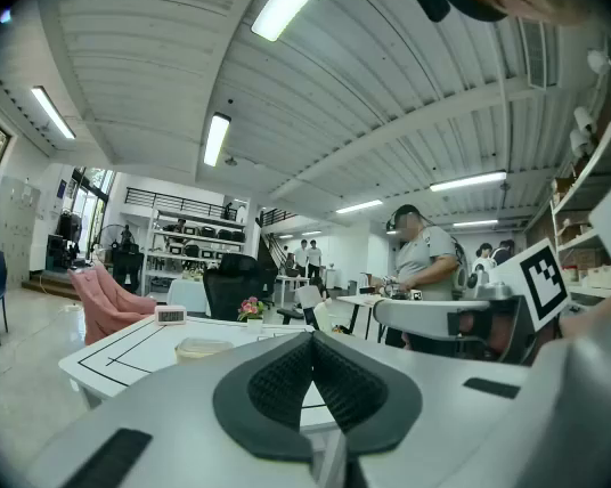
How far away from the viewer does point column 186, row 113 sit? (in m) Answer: 1.69 meters
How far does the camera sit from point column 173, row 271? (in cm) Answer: 282 centimeters
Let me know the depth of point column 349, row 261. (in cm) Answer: 463 centimeters
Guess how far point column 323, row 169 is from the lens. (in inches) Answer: 116 inches
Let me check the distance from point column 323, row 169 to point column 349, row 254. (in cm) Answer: 254 centimeters
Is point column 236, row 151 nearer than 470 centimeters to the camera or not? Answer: Yes
